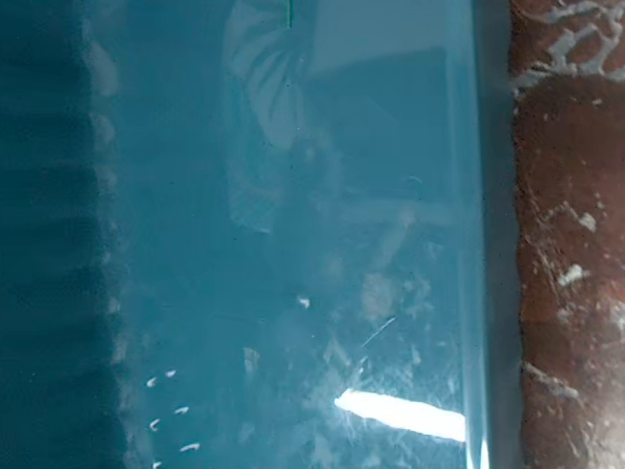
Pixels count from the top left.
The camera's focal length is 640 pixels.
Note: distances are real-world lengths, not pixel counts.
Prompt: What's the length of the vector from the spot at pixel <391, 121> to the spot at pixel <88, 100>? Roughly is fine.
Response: 0.11 m or so.

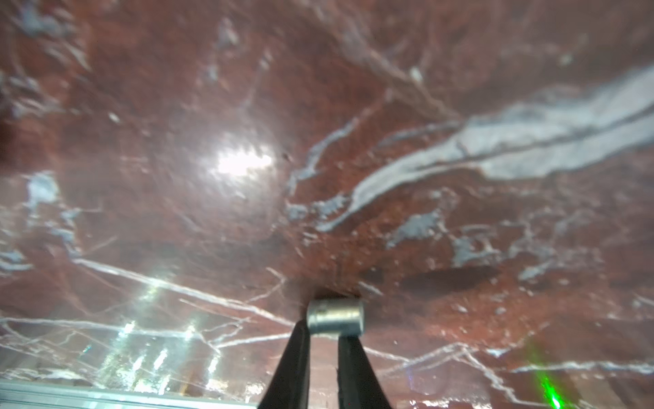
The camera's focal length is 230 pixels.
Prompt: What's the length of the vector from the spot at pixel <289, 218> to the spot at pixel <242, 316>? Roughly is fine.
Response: 0.06 m or so.

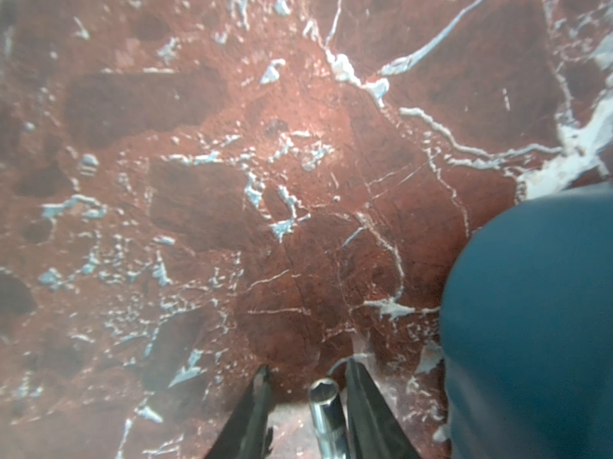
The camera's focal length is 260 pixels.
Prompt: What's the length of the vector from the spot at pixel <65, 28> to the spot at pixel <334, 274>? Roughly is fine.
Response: 0.12 m or so.

